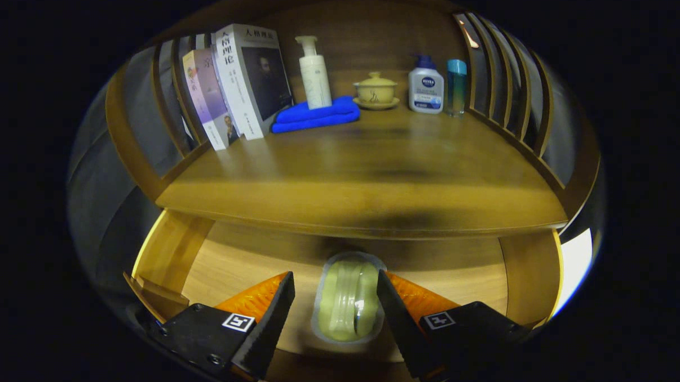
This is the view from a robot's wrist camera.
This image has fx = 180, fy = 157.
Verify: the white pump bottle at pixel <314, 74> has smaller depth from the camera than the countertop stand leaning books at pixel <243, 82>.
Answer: no
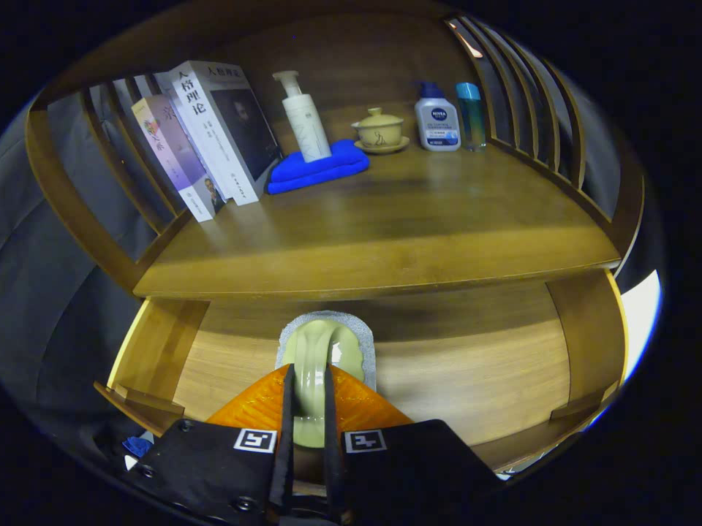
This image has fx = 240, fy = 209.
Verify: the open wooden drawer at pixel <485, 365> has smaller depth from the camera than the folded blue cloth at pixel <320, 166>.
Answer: yes
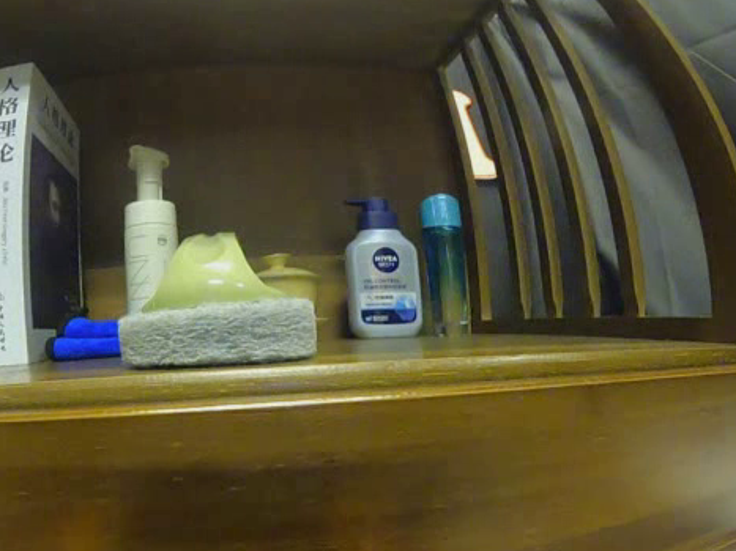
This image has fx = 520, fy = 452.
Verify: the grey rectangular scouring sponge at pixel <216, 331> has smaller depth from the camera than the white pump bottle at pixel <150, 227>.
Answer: yes
